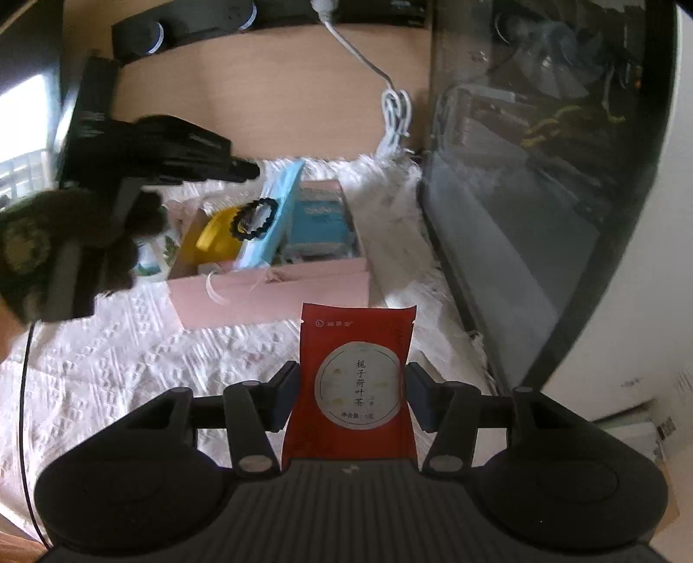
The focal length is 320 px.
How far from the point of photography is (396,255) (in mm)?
383

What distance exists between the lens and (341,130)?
1.513 feet

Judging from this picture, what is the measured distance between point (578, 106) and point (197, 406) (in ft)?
0.721

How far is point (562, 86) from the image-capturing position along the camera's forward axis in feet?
0.442

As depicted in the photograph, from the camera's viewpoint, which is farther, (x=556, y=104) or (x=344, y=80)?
(x=344, y=80)

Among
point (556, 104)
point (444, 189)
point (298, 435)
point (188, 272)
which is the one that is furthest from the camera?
point (444, 189)

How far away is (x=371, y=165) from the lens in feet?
1.514

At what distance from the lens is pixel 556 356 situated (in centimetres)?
15.0

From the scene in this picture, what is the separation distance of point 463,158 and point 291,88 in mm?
284

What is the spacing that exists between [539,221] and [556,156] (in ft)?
0.142

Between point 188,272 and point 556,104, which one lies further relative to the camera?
point 188,272

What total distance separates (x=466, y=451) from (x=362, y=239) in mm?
361

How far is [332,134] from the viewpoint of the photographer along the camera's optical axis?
465 mm

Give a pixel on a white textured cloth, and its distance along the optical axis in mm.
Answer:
(129, 359), 285 mm

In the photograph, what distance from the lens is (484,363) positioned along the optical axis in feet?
0.816

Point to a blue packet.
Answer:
(320,216)

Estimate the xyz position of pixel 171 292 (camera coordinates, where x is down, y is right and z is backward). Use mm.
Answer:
(2, -175, -283)

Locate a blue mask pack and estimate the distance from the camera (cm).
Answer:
(277, 221), 31.7 cm

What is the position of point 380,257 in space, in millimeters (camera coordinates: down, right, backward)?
(-40, 35, -385)

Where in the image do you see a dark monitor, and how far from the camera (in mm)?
[541,173], 173 mm

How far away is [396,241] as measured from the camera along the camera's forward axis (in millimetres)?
401

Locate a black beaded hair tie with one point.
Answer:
(256,218)

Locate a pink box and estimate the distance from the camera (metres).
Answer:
[277,295], 0.307 metres
